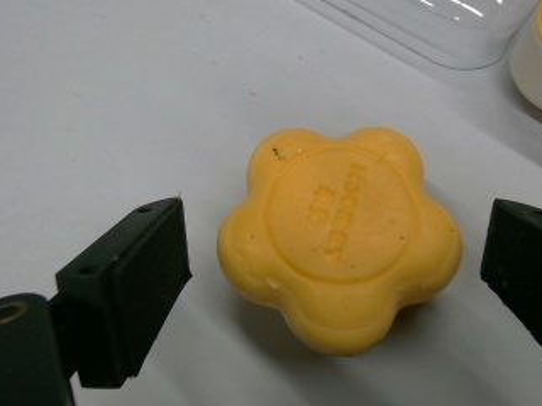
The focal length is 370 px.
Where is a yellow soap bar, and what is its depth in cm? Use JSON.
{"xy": [339, 241], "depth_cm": 9.1}
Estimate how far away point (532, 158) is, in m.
0.14
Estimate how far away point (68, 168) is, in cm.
14.2
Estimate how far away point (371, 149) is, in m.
0.10
